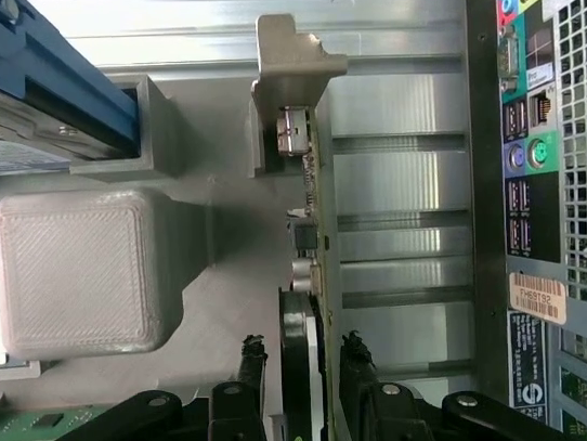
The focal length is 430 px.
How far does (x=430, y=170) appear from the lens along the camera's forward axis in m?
0.222

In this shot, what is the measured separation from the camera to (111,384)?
206 mm

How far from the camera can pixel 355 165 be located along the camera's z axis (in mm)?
220

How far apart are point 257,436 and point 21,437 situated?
0.159m

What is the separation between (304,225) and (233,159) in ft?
0.278

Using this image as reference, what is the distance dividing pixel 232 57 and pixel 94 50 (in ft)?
0.225

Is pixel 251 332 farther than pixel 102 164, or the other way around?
pixel 251 332

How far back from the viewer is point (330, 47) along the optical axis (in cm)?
21.8

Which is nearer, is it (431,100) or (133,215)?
(133,215)

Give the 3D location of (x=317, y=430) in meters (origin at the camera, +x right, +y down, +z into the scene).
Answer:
(0.008, 0.069, 0.138)

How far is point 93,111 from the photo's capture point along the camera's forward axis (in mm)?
130

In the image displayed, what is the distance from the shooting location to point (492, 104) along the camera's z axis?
20.4 centimetres

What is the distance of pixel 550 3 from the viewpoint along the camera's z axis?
0.169m

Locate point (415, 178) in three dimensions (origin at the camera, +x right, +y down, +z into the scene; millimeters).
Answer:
(63, -22, 221)

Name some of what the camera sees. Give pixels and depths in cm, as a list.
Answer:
- gpu (294, 135): 13.3 cm

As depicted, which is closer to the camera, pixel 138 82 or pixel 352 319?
pixel 138 82

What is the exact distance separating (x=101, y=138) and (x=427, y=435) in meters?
0.129

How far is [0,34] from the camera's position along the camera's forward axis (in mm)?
80
